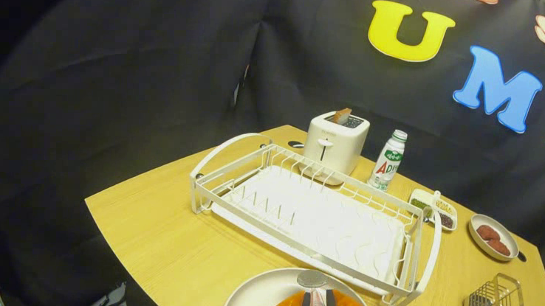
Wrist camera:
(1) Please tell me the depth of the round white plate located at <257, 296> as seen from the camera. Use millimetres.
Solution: 264 millimetres
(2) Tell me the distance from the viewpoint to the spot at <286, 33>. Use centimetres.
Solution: 91.7 centimetres
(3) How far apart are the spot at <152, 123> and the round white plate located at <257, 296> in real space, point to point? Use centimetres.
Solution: 74.5 centimetres
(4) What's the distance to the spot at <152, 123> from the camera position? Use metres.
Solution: 0.787 metres
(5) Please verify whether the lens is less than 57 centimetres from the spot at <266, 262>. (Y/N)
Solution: Y
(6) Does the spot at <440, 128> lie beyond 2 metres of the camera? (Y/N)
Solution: N
